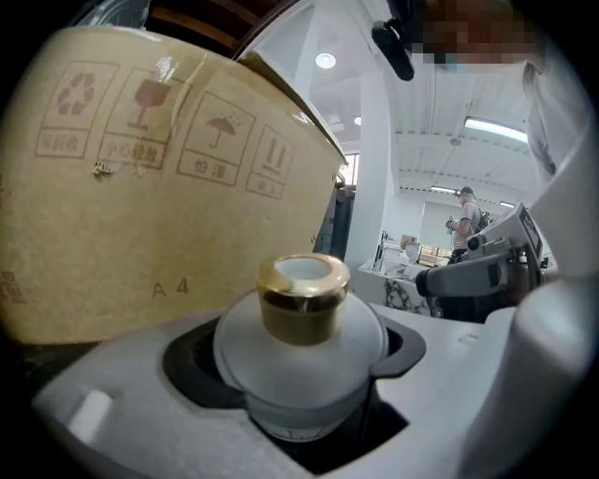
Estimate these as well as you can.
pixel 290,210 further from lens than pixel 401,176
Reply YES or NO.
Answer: NO
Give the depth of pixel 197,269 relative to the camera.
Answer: 11.7 cm
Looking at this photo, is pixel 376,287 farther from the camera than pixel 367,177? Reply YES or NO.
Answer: NO
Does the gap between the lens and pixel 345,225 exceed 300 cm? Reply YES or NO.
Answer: NO
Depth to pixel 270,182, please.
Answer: 14.8 cm
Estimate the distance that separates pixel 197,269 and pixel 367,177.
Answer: 125.1 cm
